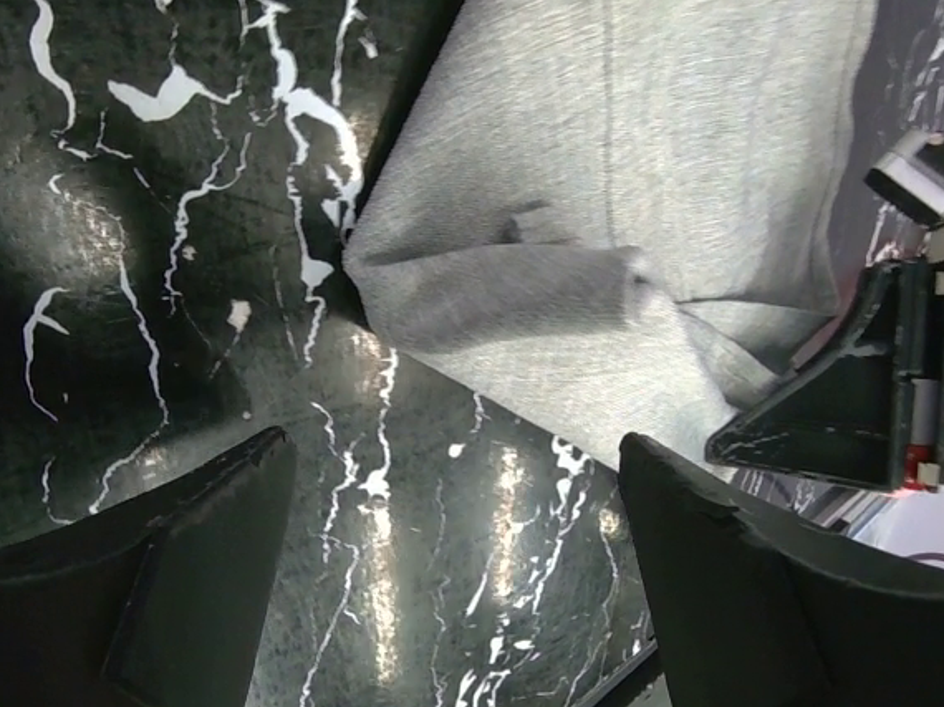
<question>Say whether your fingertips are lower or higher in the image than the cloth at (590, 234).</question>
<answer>Lower.</answer>
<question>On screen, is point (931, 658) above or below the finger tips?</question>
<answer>Below.</answer>
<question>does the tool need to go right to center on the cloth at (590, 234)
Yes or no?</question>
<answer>Yes.</answer>
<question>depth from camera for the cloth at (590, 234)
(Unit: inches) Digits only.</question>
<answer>8.6</answer>
